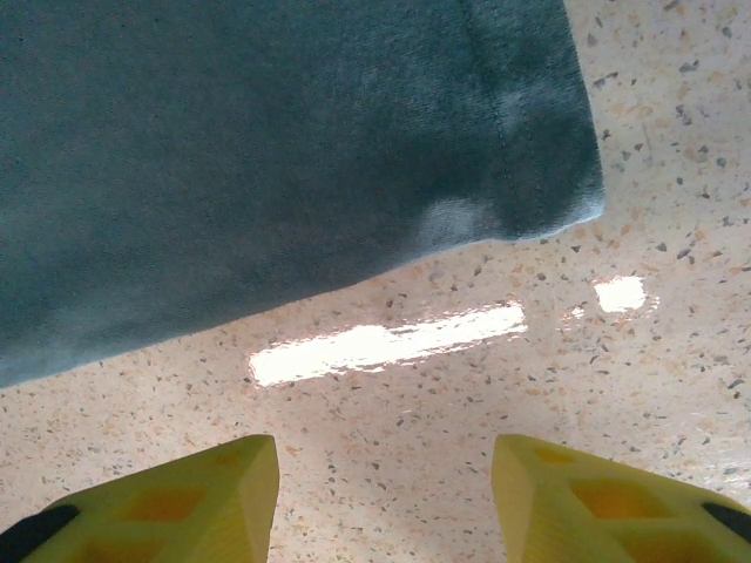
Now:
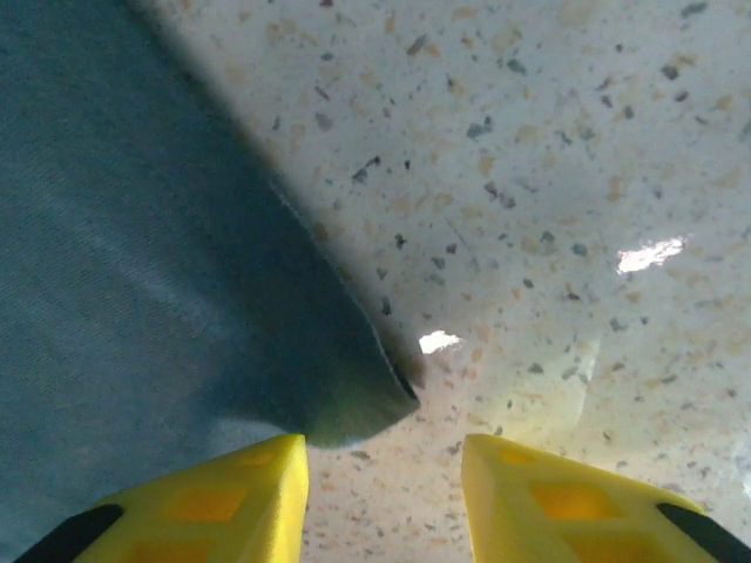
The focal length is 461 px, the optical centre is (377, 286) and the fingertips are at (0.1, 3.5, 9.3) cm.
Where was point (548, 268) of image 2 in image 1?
[697, 172]
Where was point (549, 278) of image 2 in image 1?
[695, 179]
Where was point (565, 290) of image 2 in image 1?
[702, 190]
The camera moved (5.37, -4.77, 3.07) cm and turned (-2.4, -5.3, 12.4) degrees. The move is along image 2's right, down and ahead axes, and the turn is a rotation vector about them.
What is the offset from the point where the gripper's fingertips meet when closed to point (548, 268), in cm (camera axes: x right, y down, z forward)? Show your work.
In image 1: (697, 172)
Lens distortion: small
Corrected for the turn = (697, 172) rotated by (2.4, 5.3, -12.4) degrees = (732, 65)
Shift in y = 65 - 268 = -203 px
Pixels from centre = 65 - 286 = -221 px
Depth = (focal length × move down - pixels from centre × move ahead) / shift = (461 × (-4.77) - (-221) × 3.07) / (-203) = (-2198.97 - (-678.47)) / (-203) = -1520.5 / (-203) = 7.5 cm
Right of the camera = (x - centre x) × depth / focal length = (548 - 377) × 7.5 / 461 = 2.8 cm
Down from the camera = (y - centre y) × depth / focal length = (268 - 286) × 7.5 / 461 = -0.3 cm
Offset = (right, down, depth) - fingertips = (2.8, -0.3, 7.5) - (0.1, 3.5, 9.3) = (2.7, -3.8, -1.8) cm
Between the fingers? no
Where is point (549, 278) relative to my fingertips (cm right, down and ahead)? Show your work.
In image 1: (695, 179)
Lens distortion: small
Corrected for the turn = (695, 179) rotated by (2.4, 5.3, -12.4) degrees = (731, 74)
Shift in y = 74 - 278 = -204 px
Pixels from centre = 74 - 286 = -212 px
Depth = (focal length × move down - pixels from centre × move ahead) / shift = (461 × (-4.77) - (-212) × 3.07) / (-204) = (-2198.97 - (-650.84)) / (-204) = -1548.13 / (-204) = 7.6 cm
Right of the camera = (x - centre x) × depth / focal length = (549 - 377) × 7.6 / 461 = 2.8 cm
Down from the camera = (y - centre y) × depth / focal length = (278 - 286) × 7.6 / 461 = -0.1 cm
Offset = (right, down, depth) - fingertips = (2.8, -0.1, 7.6) - (0.1, 3.5, 9.3) = (2.7, -3.6, -1.7) cm
Between the fingers? no
